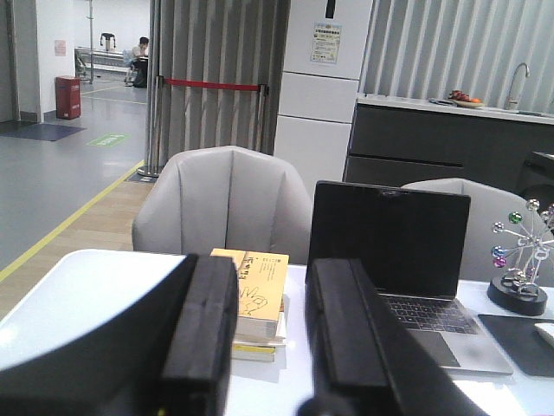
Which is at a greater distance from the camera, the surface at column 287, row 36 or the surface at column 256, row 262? I'd go with the surface at column 287, row 36.
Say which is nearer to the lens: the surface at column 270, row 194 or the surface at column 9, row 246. I'd say the surface at column 270, row 194.
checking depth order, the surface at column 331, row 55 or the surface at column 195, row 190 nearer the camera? Pretty sure it's the surface at column 195, row 190.
